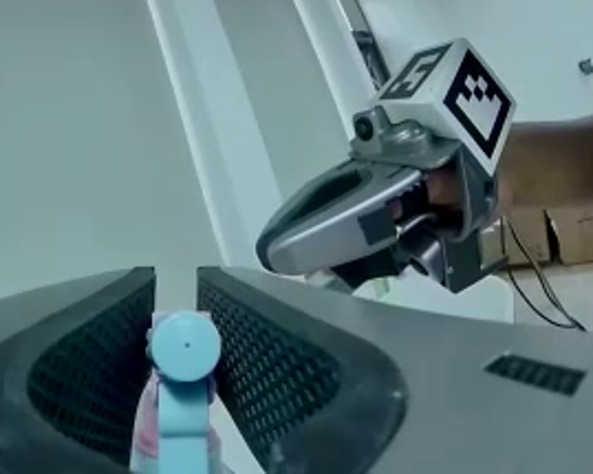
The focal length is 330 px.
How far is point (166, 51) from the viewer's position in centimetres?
106.4

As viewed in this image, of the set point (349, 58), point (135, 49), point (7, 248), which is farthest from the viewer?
point (349, 58)

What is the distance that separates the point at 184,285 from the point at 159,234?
204 millimetres

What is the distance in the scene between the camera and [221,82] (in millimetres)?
1087

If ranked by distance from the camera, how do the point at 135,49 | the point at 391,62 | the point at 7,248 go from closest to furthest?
the point at 7,248 → the point at 135,49 → the point at 391,62

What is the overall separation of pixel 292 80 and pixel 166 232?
0.98 metres

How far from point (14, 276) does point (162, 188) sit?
56.3 centimetres

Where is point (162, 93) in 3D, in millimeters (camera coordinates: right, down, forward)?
(-476, -512, 1077)

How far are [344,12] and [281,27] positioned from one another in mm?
852

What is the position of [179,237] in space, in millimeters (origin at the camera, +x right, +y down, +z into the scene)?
(-398, 14, 1155)

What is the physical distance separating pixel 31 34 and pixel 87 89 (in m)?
0.28

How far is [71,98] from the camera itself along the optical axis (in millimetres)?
837

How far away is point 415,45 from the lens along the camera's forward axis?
2.28 m

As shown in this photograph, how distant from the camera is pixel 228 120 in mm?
1104

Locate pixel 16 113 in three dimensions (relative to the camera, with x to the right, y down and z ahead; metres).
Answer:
(-0.827, -0.320, 0.715)

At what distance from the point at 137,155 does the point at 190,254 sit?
1.324ft

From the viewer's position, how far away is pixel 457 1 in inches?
112.68

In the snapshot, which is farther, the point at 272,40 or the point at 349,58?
the point at 349,58

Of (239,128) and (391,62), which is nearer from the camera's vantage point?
(239,128)

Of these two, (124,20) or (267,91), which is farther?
(267,91)

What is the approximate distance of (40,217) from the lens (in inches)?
31.89

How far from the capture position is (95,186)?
36.46 inches

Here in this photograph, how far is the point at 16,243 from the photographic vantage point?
76.6 centimetres
